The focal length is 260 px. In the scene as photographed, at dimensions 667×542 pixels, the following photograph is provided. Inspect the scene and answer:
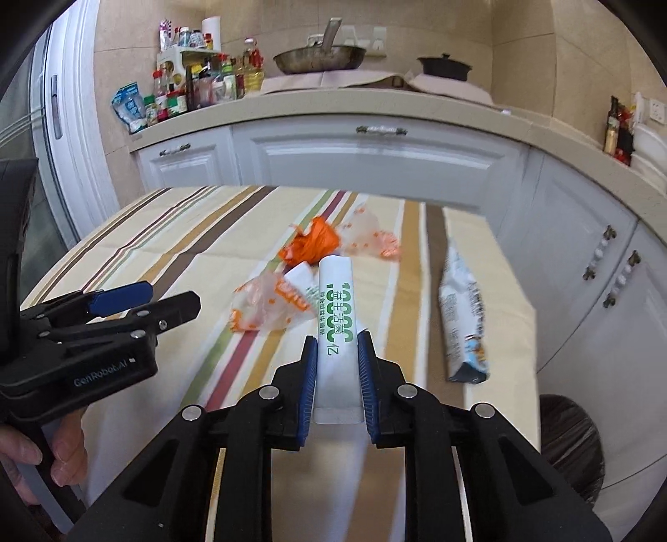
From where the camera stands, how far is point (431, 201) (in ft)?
2.07

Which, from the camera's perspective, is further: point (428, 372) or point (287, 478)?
point (428, 372)

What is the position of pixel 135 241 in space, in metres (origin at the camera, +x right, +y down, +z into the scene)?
(-0.329, -0.065, 0.319)

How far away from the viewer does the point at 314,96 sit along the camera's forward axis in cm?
47.3

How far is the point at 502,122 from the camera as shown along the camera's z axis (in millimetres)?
434

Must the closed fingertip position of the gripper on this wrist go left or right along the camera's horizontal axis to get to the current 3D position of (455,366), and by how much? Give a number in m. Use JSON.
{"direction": "right", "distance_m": 0.076}

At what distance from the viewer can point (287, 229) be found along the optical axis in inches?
12.18

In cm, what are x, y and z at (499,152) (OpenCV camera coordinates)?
(42.0, -33.2, 50.1)

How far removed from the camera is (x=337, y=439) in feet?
0.43

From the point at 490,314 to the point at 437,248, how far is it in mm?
105

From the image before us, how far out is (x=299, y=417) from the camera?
71 mm

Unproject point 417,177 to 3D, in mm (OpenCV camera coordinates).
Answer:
(204, -263, 594)

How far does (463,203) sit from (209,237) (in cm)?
62.6

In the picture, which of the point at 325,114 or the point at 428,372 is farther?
the point at 325,114

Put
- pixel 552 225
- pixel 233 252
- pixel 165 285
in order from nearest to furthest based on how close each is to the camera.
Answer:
pixel 165 285 → pixel 233 252 → pixel 552 225

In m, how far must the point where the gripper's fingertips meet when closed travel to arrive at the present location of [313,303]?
0.08

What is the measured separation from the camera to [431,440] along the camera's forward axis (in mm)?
55

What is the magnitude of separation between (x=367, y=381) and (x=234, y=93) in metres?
0.95

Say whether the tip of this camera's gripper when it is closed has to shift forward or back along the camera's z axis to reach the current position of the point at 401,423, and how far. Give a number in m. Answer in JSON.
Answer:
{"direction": "back", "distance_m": 0.062}

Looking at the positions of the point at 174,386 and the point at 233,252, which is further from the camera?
the point at 233,252

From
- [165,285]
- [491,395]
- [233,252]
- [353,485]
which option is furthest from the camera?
[233,252]

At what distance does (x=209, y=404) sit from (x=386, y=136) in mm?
619

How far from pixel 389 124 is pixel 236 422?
24.64 inches

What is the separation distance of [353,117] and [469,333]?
55.2cm

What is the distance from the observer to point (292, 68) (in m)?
0.59

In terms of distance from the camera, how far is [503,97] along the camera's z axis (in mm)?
665

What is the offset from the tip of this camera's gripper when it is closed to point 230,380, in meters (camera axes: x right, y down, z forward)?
(-0.075, 0.033, 0.029)
